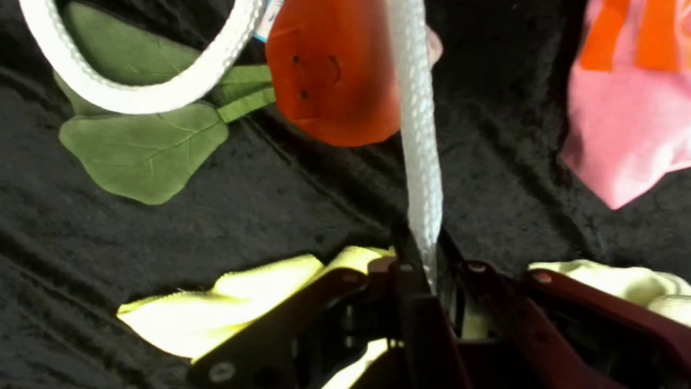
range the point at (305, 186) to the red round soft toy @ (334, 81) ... 0.113 meters.
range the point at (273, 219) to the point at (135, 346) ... 0.161 meters.
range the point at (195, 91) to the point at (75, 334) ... 0.227 meters.
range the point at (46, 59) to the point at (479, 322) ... 0.249 meters.
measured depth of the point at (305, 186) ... 0.267 meters.
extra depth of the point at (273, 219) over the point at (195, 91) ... 0.074 meters.
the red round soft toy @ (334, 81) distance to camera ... 0.164 meters.
